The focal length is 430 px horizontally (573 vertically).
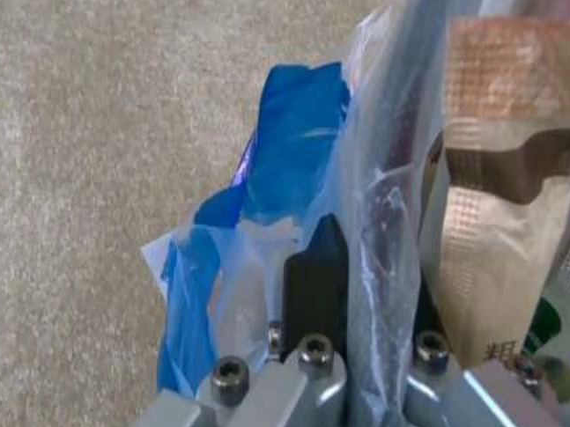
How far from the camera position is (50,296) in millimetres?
353

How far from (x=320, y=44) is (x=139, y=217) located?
27.4 cm

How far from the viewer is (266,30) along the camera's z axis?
52.2 centimetres

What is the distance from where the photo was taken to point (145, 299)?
1.216ft

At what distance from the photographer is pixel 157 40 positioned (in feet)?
1.56

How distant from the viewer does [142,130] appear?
1.412 ft

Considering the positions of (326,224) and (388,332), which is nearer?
(388,332)

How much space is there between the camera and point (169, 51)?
0.47 meters

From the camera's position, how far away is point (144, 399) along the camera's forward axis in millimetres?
341

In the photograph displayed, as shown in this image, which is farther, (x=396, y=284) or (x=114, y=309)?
(x=114, y=309)

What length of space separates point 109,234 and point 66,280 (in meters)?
0.04

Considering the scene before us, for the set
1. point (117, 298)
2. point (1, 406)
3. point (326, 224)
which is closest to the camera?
point (326, 224)

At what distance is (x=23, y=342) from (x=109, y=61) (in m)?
0.23

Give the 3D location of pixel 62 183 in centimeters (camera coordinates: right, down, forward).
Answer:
(-19.8, -2.0, 39.2)

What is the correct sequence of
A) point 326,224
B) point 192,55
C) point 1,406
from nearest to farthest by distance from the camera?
point 326,224 → point 1,406 → point 192,55

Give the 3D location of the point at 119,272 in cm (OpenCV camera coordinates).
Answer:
(-14.2, 3.9, 37.3)

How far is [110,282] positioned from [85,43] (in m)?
0.20

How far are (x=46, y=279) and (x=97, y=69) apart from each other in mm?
173

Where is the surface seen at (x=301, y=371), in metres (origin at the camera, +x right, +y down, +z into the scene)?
(0.004, 0.028, 0.098)

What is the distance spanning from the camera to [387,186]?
0.11 metres

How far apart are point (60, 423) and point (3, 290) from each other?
94 mm

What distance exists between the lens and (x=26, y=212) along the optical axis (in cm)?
37.5

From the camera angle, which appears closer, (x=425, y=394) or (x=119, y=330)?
(x=425, y=394)
